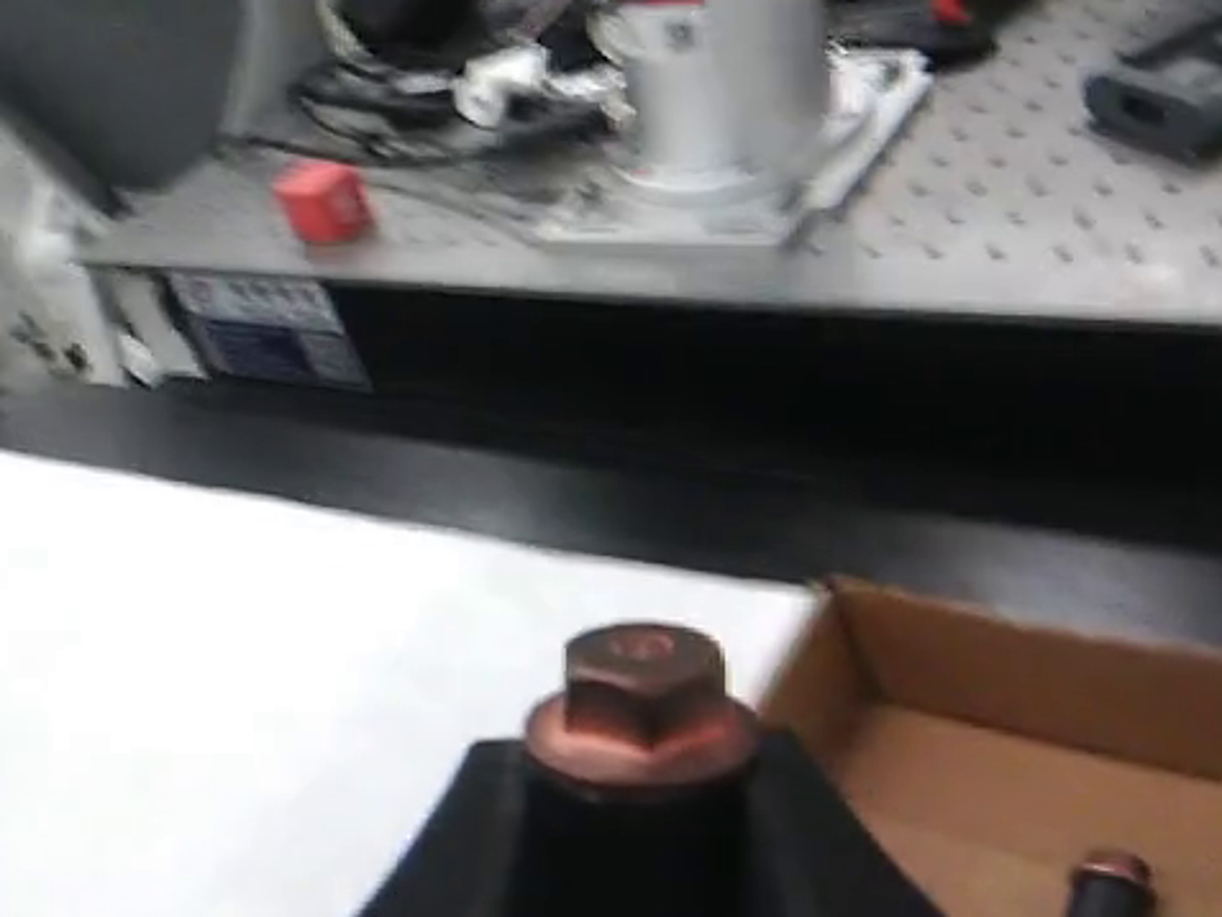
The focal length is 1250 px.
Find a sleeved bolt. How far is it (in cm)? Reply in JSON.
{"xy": [636, 687], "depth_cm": 9.9}
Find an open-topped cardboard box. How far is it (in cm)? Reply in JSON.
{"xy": [1084, 677], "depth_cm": 35.2}
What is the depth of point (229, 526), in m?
0.546
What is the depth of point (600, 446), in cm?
54.6
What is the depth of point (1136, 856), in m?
0.325
